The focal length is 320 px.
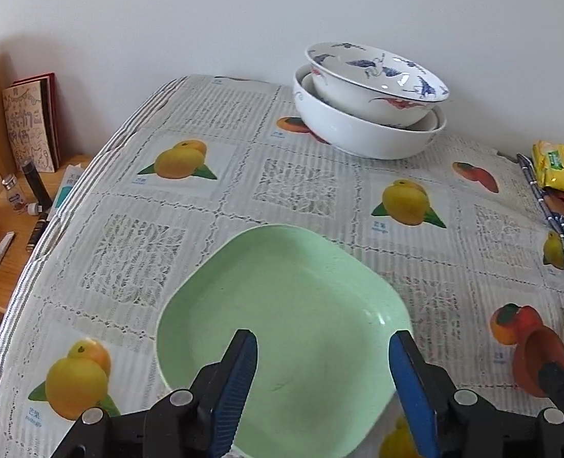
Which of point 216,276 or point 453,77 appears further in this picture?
point 453,77

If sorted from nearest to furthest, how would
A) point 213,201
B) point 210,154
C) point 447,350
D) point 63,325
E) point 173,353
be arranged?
point 173,353, point 63,325, point 447,350, point 213,201, point 210,154

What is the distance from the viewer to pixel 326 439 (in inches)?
6.22

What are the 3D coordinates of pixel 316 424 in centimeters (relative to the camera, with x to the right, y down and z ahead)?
(1.9, 12.1, 16.8)

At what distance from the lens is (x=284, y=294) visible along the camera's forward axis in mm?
221

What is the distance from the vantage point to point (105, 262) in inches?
9.32

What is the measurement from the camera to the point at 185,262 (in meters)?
0.246

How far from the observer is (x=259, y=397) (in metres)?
0.176

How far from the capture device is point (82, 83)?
481mm

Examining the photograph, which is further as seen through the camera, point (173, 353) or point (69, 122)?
point (69, 122)

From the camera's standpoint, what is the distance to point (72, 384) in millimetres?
169

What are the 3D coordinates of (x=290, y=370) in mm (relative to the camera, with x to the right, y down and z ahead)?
(4, 91, 190)

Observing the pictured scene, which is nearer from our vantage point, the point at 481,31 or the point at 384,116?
the point at 384,116

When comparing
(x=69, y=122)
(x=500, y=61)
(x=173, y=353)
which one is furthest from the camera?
(x=69, y=122)

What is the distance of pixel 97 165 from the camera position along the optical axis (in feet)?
1.024

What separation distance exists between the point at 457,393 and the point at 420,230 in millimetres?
256

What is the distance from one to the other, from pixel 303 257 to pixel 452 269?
0.156m

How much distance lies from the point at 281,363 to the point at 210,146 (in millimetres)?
250

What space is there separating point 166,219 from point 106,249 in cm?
6.1

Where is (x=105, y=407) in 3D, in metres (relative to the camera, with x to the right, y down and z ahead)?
(-0.126, 0.115, 0.164)

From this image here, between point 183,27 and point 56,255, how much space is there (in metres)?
0.389

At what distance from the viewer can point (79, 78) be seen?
1.553 feet

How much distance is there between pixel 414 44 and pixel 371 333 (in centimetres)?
42.5
